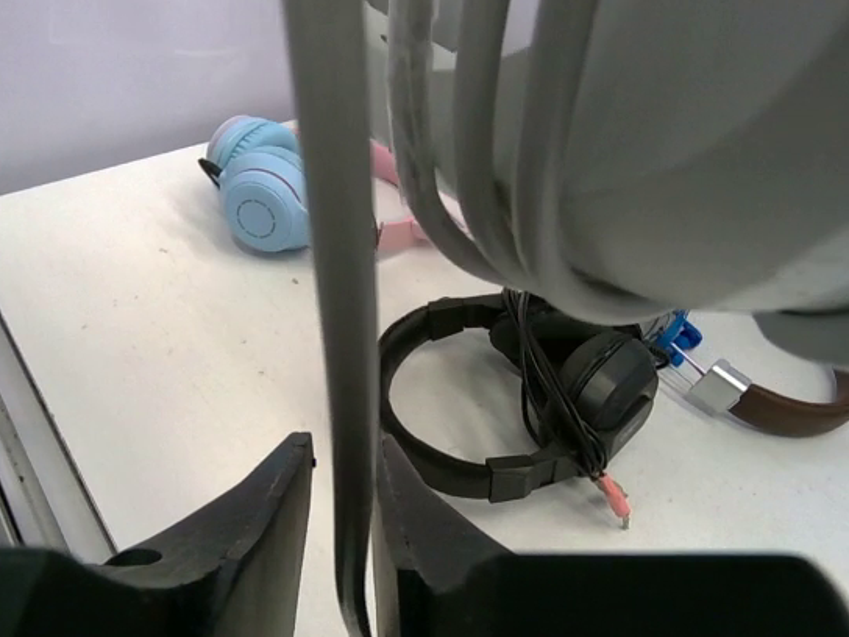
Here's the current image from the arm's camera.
If the gripper's lateral error is its position minus the ear cup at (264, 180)'s, with leftward positive in the camera view, is that error negative or positive? Answer in JSON. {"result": "negative"}
Suppose the photo is turned upside down. Does the ear cup end up nearer the top than the headphones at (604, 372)? Answer in JSON. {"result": "no"}
Would pushing the headphones away from the ear cup send it rightward in this image? Answer in JSON. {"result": "yes"}
If you counted objects on each side of the photo's vertical midline, which side's count, right or left, would leave out the headphones? Answer in JSON. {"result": "left"}
Which is safer from a crop that removes the top part of the photo, the headphones or the ear cup? Answer in JSON. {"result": "the headphones"}
